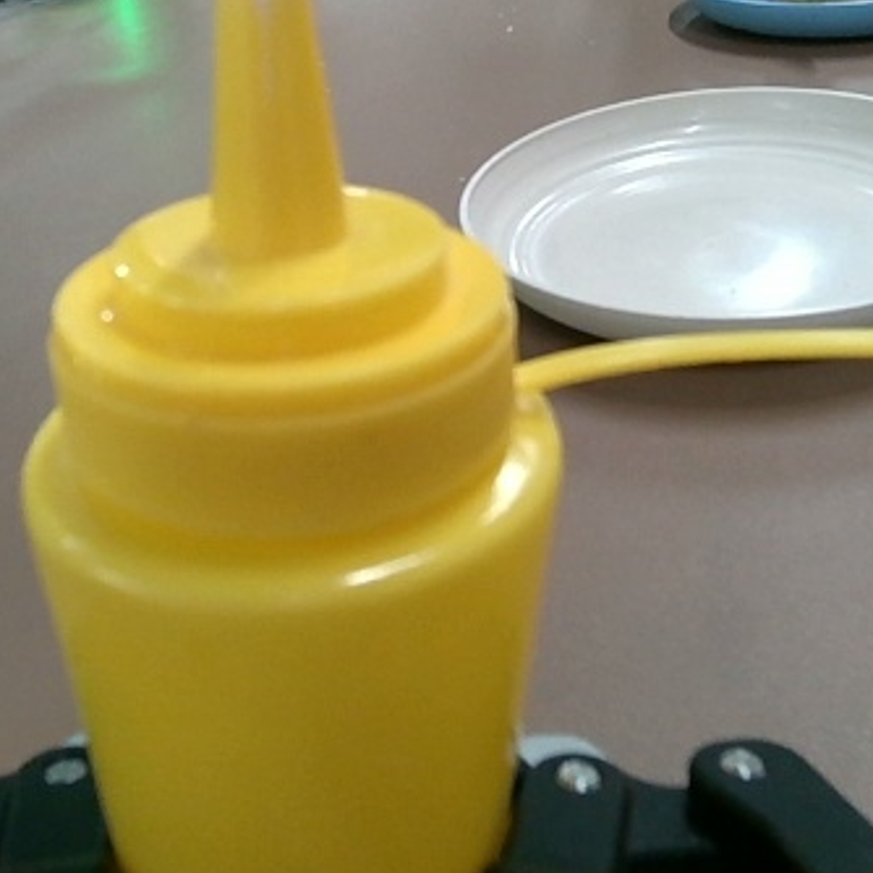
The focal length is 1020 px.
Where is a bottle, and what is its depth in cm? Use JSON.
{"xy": [294, 463], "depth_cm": 7.2}
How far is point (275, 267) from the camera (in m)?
0.079
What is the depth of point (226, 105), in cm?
7.9
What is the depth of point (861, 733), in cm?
20.6
